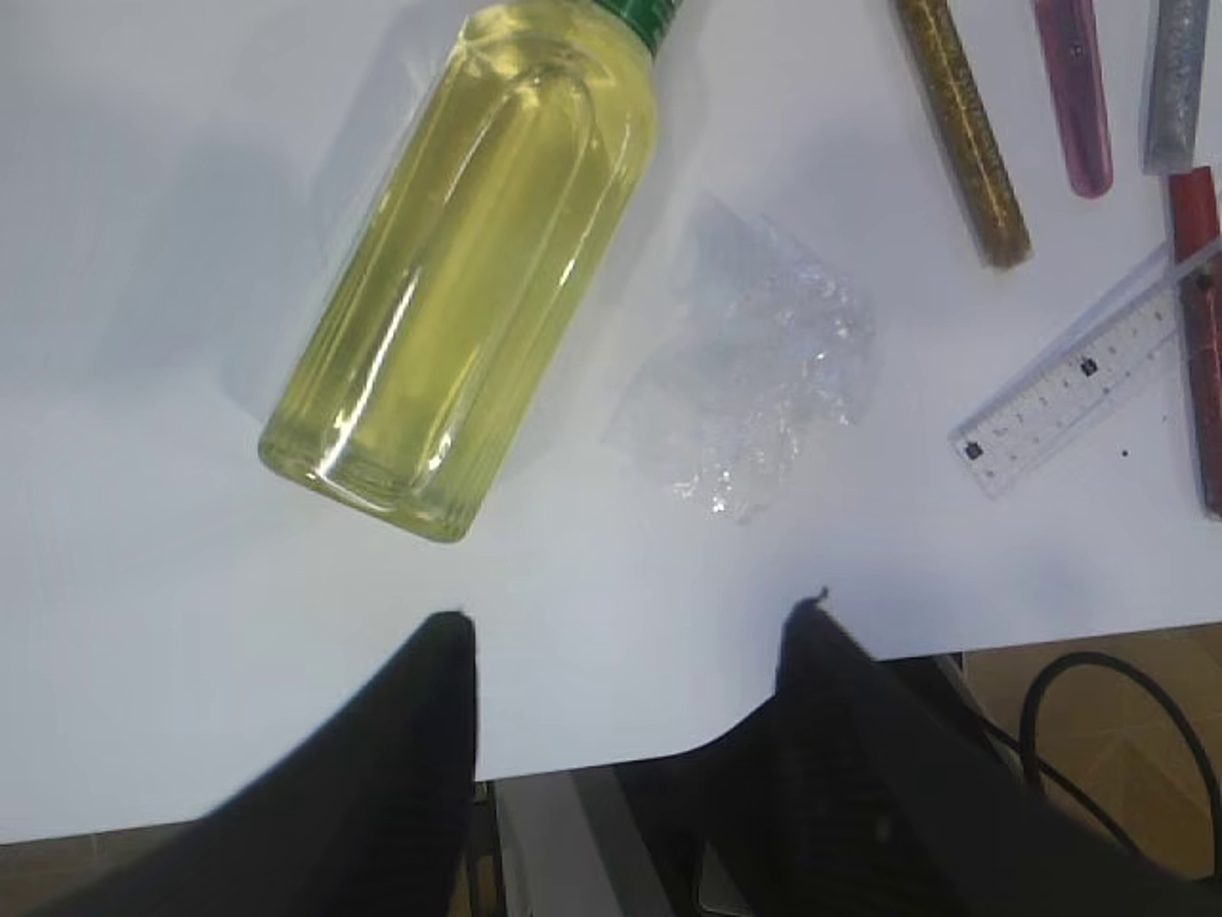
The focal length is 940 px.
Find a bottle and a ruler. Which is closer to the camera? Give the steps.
Bottle: at (503, 201), depth ≈ 24.3 cm
Ruler: at (1100, 363), depth ≈ 33.7 cm
Depths: 24.3 < 33.7
Closer: bottle
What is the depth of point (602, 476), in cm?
30.9
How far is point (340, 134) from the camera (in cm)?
28.3
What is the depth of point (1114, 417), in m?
0.344
